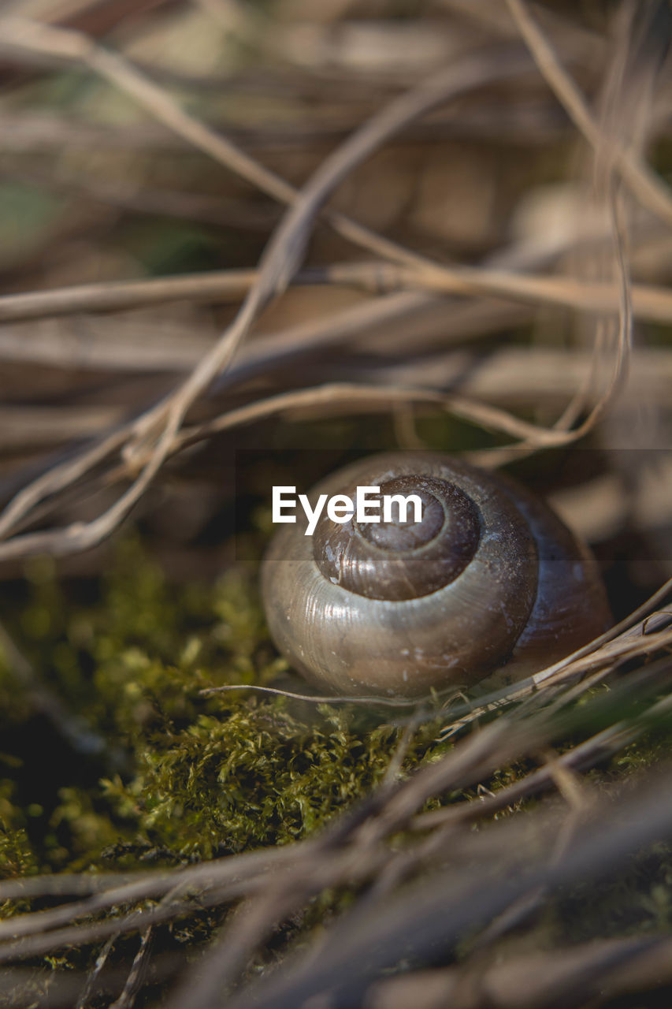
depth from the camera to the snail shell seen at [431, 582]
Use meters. about 0.047m
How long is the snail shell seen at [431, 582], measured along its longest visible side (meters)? about 0.020m
